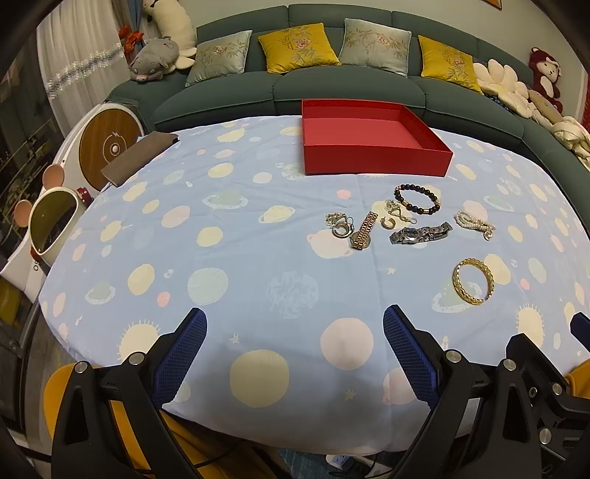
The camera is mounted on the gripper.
Input: Is pixel (178, 316) farther from the camera than pixel (392, 381)? (Y/N)
Output: Y
Input: What's the range from the camera to pixel (256, 276)? [m] Just the number.
Output: 0.232
Input: Measure how far pixel (256, 276) and pixel (392, 381) are from each other. [m] Just the number.
Output: 0.165
Input: Depth reading at pixel (360, 79)? [m] Just the number.
Output: 0.812
Input: Please report the distance between the lens and pixel (402, 200). [m] Just the number.
Output: 0.278
Input: What's the additional depth of pixel (365, 262) compared with pixel (151, 365)? [m] Just the number.
Output: 0.168
